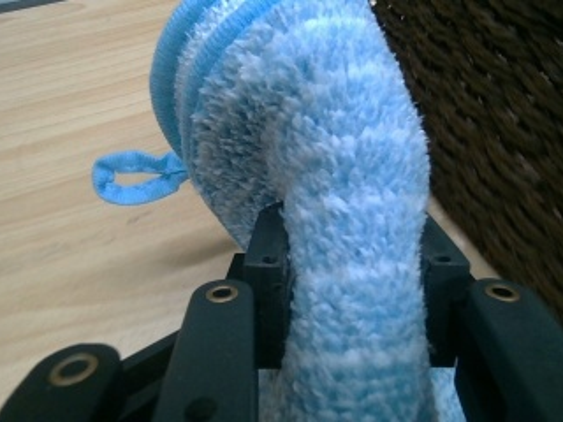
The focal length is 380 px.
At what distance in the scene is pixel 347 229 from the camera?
72mm

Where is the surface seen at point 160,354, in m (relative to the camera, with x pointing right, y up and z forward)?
(-0.022, -0.026, 0.069)

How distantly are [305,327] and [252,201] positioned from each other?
3.7 centimetres

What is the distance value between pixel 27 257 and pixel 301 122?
179 mm

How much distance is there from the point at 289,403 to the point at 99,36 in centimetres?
29.0

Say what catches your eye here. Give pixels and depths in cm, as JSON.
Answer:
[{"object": "fluffy blue microfibre cloth", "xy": [315, 166], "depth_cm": 7.5}]

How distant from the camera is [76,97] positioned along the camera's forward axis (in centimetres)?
24.6

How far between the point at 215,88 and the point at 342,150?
31mm

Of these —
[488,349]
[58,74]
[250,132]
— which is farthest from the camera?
[58,74]

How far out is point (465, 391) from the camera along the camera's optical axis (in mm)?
69

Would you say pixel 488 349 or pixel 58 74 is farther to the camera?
pixel 58 74

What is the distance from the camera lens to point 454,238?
194mm

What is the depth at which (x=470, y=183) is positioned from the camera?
0.18 metres

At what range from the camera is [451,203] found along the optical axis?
0.638 feet

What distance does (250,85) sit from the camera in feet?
0.26

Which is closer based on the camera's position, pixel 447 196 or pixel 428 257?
pixel 428 257

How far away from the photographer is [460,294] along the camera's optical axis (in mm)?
75

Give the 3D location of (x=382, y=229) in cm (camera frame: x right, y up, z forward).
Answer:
(1.9, -0.4, 7.2)
